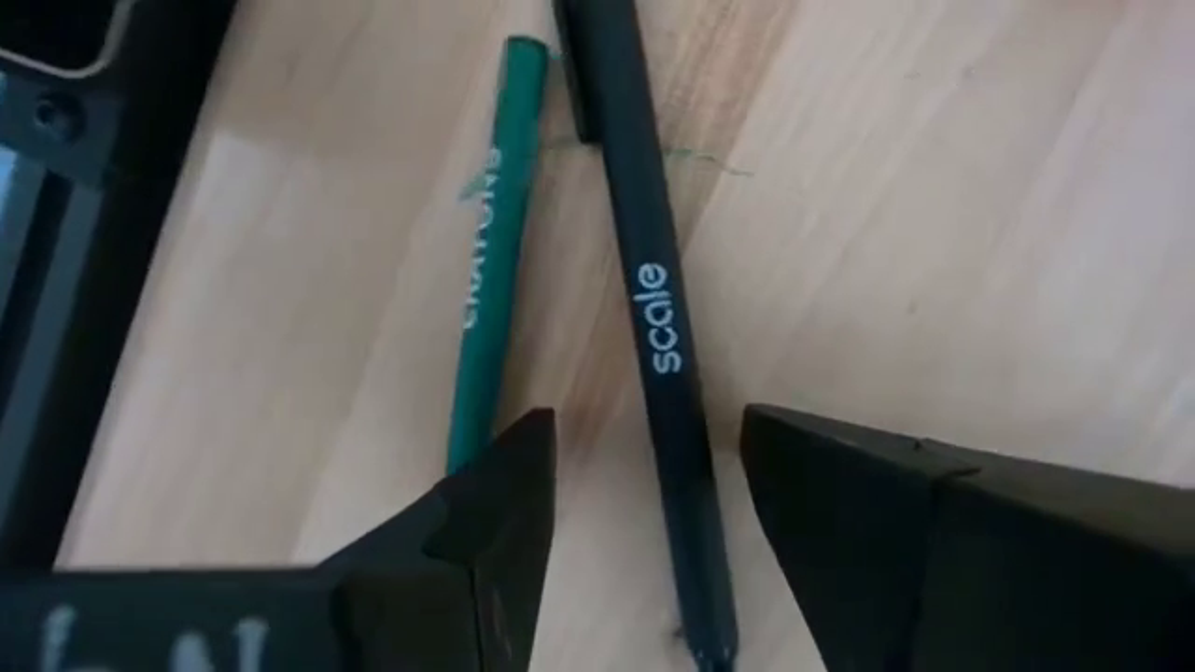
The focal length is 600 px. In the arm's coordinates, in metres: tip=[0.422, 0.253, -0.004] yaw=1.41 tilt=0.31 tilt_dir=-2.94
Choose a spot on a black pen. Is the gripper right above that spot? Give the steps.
Black pen: pixel (643, 280)
Where the gripper would land: (656, 432)
Offset right in the picture ≈ -0.003 m
Offset up in the picture ≈ 0.028 m
Picture right, in the arm's axes = (cos(yaw), sin(yaw)) = (cos(1.41), sin(1.41)) = (0.160, 0.987)
Picture up, in the arm's axes = (-sin(yaw), cos(yaw)) = (-0.987, 0.160)
Move = offset right * picture right + offset up * picture up = -0.003 * (0.160, 0.987) + 0.028 * (-0.987, 0.160) = (-0.028, 0.002) m
New position = tip + move = (0.422, 0.253) + (-0.028, 0.002) = (0.394, 0.255) m
Length of the move = sqrt((-0.028)^2 + 0.002^2) = 0.028 m
Lined up (within 0.02 m)? 0.028 >= 0.02, so no
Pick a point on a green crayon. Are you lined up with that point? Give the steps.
Green crayon: pixel (490, 243)
Where the gripper would land: (656, 432)
Offset right in the picture ≈ -0.028 m
Offset up in the picture ≈ 0.034 m
Picture right, in the arm's axes = (cos(yaw), sin(yaw)) = (cos(1.41), sin(1.41)) = (0.160, 0.987)
Picture up, in the arm's axes = (-sin(yaw), cos(yaw)) = (-0.987, 0.160)
Move = offset right * picture right + offset up * picture up = -0.028 * (0.160, 0.987) + 0.034 * (-0.987, 0.160) = (-0.038, -0.022) m
New position = tip + move = (0.422, 0.253) + (-0.038, -0.022) = (0.384, 0.231) m
Length of the move = sqrt((-0.038)^2 + (-0.022)^2) = 0.044 m
Lined up (within 0.02 m)? 0.044 >= 0.02, so no
